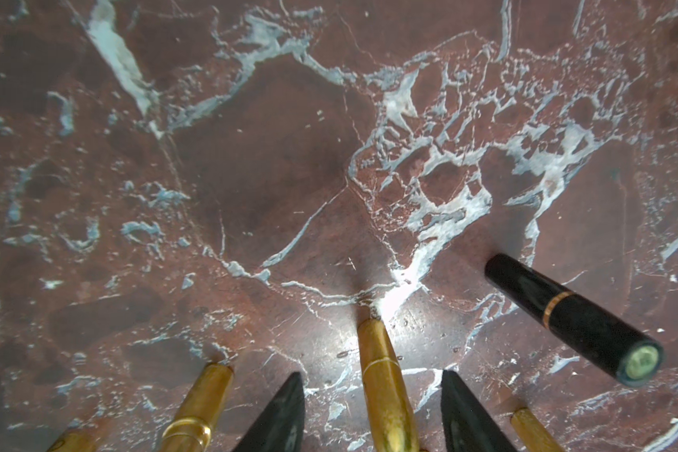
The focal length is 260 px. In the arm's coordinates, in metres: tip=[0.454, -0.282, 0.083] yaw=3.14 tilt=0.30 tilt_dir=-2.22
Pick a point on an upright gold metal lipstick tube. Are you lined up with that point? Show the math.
Upright gold metal lipstick tube: at (388, 406)
Spot straight below the gripper: (353, 301)
Gap right in the image ≈ 0.007 m
Gap up in the image ≈ -0.016 m
Image right, in the arm's axes = (cos(yaw), sin(yaw)) = (cos(3.14), sin(3.14)) = (-1.000, 0.002)
Image up, in the arm's axes = (-sin(yaw), cos(yaw)) = (-0.002, -1.000)
Move = gap right × image right + gap up × image up = 0.007 × (-1.000, 0.002) + (-0.016) × (-0.002, -1.000) = (-0.007, 0.016) m
Target = tip + move = (0.454, -0.282) + (-0.007, 0.016) = (0.447, -0.266) m
Length of the move = √((-0.007)² + 0.016²) = 0.017 m
Lined up (within 0.02 m)? 0.017 < 0.02, so yes
